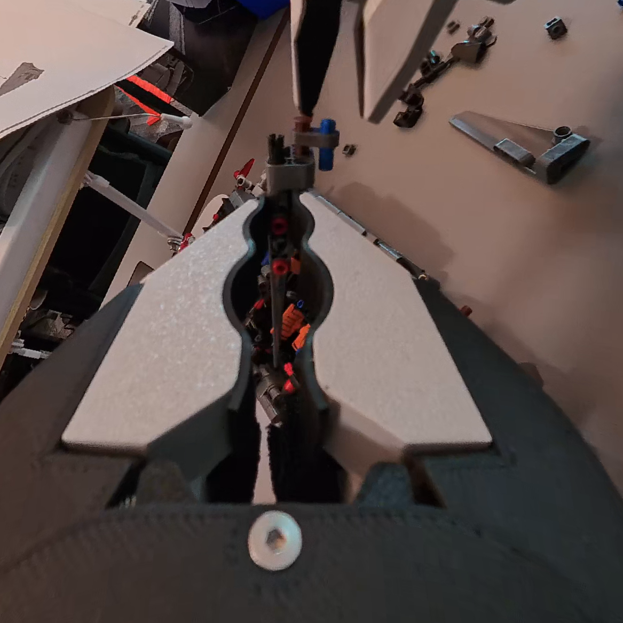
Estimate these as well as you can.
Query: what depth is the surface at (328, 282) at
Give it in mm. Reply in plain English.
Result: Somewhere near 95mm.
Query: what depth is the surface at (326, 348) at
Give it in mm. Reply in plain English.
Result: Somewhere near 81mm.
Query: what depth is the surface at (595, 450) at
Give it in mm. Reply in plain English.
Result: Somewhere near 184mm.
Query: what depth is the surface at (461, 619) at
Give it in mm. Reply in plain English.
Result: Somewhere near 50mm.
Query: what depth is the surface at (598, 166) at
Give it in mm. Reply in plain English.
Result: Somewhere near 204mm.
Query: what depth is the surface at (467, 121) at
Give it in mm. Reply in plain English.
Result: Somewhere near 256mm.
